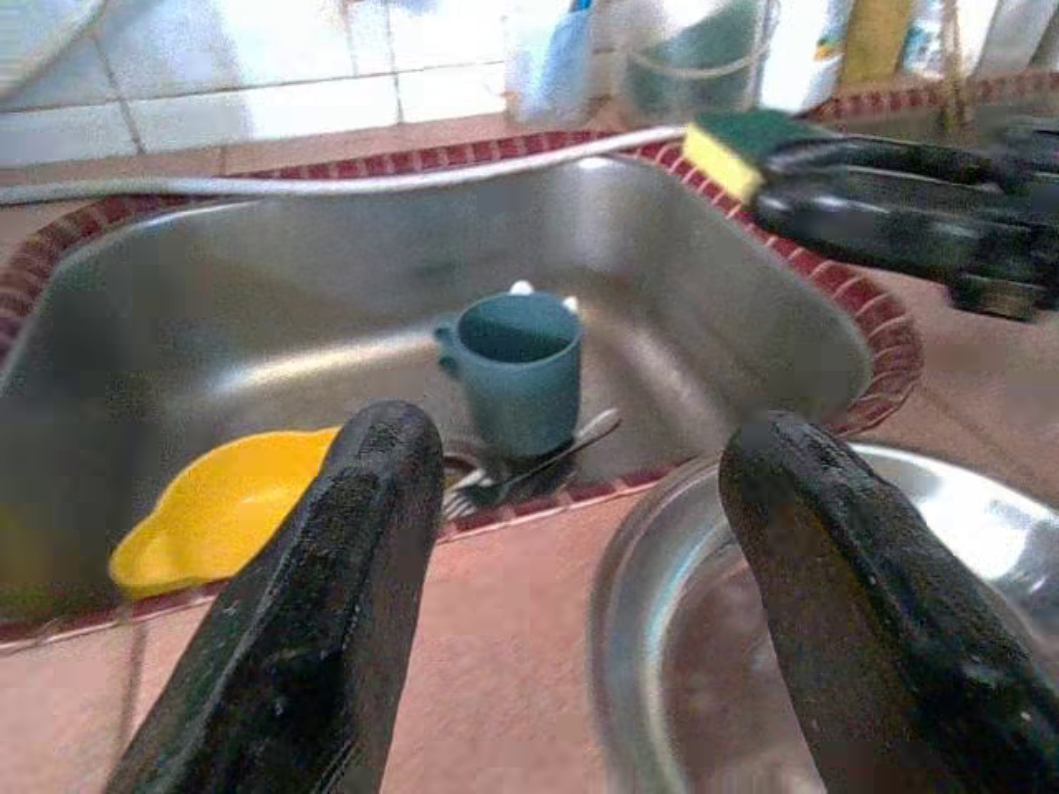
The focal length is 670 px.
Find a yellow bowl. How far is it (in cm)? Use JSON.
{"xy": [215, 516], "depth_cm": 36.7}
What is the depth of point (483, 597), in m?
0.20
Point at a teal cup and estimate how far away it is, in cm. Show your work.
Location: (513, 348)
Opposite edges: (485, 297), (565, 443)
Span in pixels = sqrt((565 - 485)^2 + (443 - 297)^2) = 166 px
Physical span: about 11.0 cm
Distance = focal length * physical span / span in pixels = 670 * 11.0 / 166 = 44.4 cm
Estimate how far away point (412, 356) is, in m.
0.52
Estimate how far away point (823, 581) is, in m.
0.07
